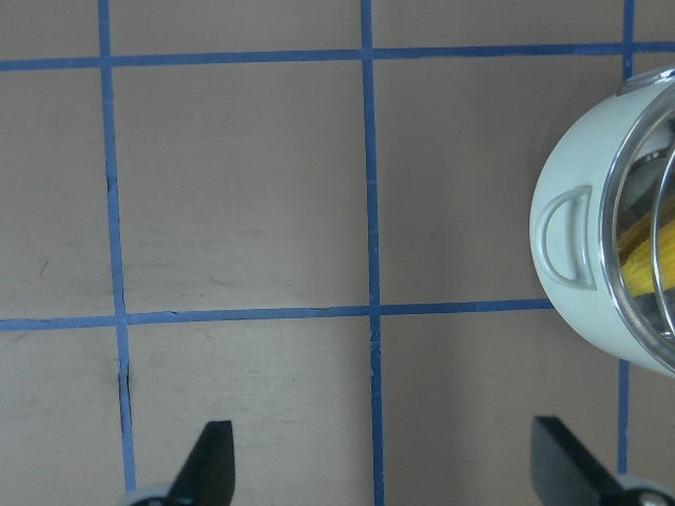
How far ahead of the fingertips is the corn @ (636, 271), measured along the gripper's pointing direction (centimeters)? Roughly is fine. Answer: 23
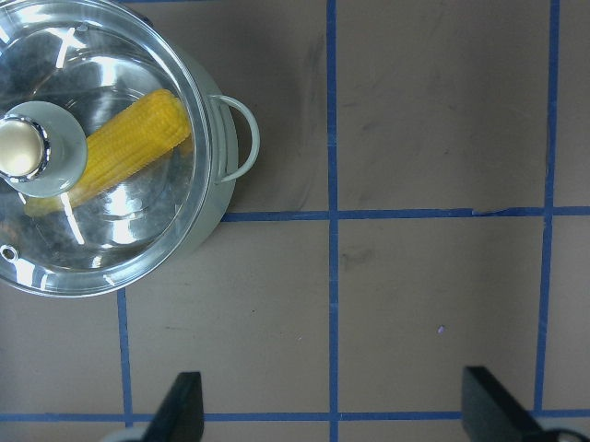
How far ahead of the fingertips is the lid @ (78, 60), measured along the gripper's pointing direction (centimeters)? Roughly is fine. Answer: 25
